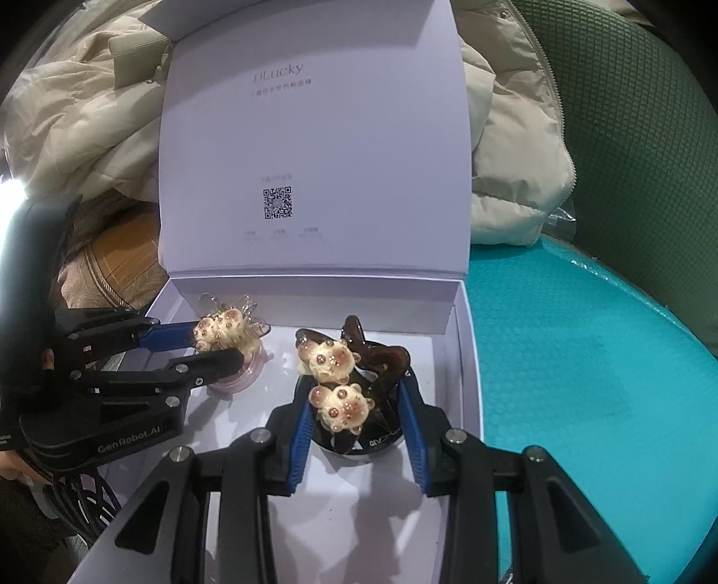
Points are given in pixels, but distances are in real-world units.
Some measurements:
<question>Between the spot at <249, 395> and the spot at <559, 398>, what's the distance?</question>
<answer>My estimate is 8.7 inches.</answer>
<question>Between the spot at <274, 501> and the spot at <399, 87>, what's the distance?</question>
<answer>My estimate is 9.7 inches.</answer>
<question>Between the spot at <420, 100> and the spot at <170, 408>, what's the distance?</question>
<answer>My estimate is 7.7 inches.</answer>
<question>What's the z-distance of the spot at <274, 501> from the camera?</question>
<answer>Approximately 5.1 inches.</answer>
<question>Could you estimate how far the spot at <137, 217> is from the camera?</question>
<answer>That's 9.2 inches.</answer>
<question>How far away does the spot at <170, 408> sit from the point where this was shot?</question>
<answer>Its depth is about 3.7 inches.</answer>
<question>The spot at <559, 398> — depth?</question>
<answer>I'd say 5.9 inches.</answer>
